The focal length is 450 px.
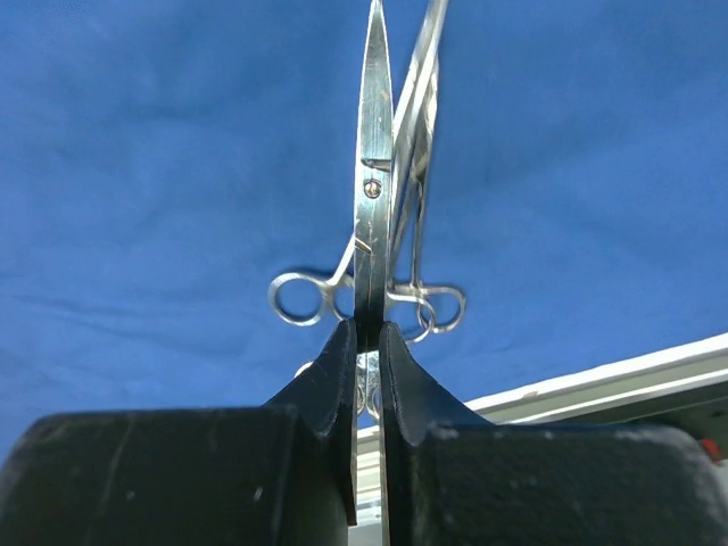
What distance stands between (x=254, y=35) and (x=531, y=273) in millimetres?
146

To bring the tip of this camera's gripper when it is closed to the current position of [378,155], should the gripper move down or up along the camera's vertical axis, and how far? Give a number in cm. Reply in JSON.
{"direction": "up", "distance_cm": 5.1}

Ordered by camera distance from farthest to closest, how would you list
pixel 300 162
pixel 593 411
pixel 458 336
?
pixel 593 411, pixel 458 336, pixel 300 162

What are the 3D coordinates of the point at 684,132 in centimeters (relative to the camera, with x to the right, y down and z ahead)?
(11.4, -5.4, 16.1)

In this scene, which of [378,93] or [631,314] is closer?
[378,93]

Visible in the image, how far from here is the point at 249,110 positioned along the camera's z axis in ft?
0.52

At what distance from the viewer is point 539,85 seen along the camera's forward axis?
0.501 ft

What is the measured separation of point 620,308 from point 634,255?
30 millimetres

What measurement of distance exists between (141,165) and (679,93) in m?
0.20

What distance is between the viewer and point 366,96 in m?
0.11

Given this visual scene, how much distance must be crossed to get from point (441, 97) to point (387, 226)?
5.9 centimetres

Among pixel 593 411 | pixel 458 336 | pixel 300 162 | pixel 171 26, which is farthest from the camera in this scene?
pixel 593 411

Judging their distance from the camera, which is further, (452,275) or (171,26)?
(452,275)

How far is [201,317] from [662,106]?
0.21 meters

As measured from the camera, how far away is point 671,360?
24.4 cm

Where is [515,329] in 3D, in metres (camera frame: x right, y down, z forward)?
(0.070, 0.024, 0.221)

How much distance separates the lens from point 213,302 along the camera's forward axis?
8.37 inches

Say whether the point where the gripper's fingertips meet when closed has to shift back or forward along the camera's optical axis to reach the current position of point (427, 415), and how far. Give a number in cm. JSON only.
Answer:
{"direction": "back", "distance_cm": 7.4}

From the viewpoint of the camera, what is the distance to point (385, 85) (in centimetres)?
11.3

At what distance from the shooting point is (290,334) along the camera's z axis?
0.23 metres

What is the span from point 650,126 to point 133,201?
199mm

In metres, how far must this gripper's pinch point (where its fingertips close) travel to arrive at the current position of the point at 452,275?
0.07

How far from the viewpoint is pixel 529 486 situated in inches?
1.20

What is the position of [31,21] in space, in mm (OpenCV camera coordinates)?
(-107, -81, 138)

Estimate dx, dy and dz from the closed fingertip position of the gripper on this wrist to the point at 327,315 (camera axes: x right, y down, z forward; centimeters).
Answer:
(-2.1, -0.1, 6.8)

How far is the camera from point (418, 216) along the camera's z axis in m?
0.18
